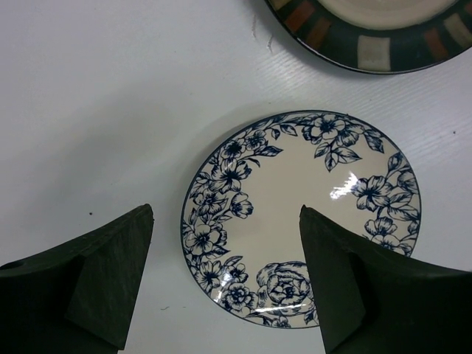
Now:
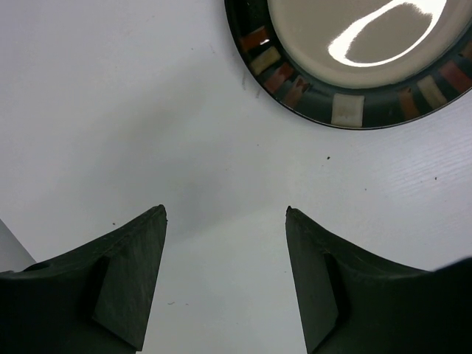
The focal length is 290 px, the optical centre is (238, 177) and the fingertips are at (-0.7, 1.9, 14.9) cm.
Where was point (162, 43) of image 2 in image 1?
out of view
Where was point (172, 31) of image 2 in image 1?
out of view
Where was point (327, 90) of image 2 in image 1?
[350, 31]
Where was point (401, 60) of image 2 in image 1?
out of view
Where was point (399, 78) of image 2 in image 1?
[424, 18]
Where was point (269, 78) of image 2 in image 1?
[289, 16]
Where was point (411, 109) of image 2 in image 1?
[440, 50]
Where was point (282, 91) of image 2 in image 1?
[304, 31]
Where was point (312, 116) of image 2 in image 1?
[337, 59]
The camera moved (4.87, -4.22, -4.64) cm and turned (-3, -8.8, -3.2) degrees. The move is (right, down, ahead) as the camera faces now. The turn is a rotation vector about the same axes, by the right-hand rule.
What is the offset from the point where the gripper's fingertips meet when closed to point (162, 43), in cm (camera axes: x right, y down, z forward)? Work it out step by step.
Same point in image 1: out of view, so can't triangulate
Depth by eye ≈ 25.9 cm
Right of the camera = (x - centre x) × depth / focal length = (162 - 238) × 25.9 / 290 = -6.8 cm
Down from the camera = (y - centre y) × depth / focal length = (43 - 177) × 25.9 / 290 = -12.0 cm
Offset = (right, down, depth) - fingertips = (-6.8, -12.0, 25.9) - (-0.7, 1.9, 14.9) = (-6.1, -13.9, 11.0) cm
Between the fingers? no
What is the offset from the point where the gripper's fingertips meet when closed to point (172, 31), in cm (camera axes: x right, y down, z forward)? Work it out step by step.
Same point in image 1: out of view, so can't triangulate
Depth by eye ≈ 25.4 cm
Right of the camera ≈ -5.9 cm
Down from the camera ≈ -12.9 cm
Offset = (right, down, depth) - fingertips = (-5.9, -12.9, 25.4) - (-0.7, 1.9, 14.9) = (-5.2, -14.8, 10.5) cm
Between the fingers? no
